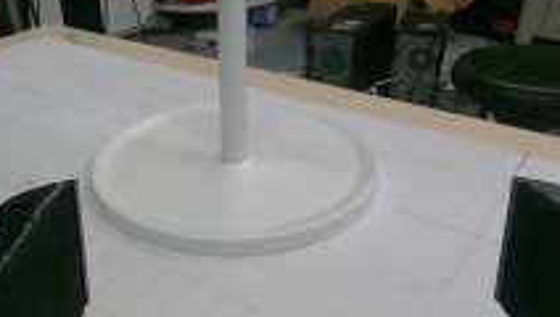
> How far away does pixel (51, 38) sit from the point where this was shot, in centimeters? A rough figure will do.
73 cm
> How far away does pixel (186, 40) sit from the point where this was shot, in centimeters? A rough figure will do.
297 cm
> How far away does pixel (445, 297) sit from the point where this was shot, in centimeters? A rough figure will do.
31 cm
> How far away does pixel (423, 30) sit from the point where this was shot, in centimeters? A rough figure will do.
189 cm
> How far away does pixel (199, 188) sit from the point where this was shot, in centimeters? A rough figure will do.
39 cm
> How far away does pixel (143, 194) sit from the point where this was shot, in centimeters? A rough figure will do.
38 cm
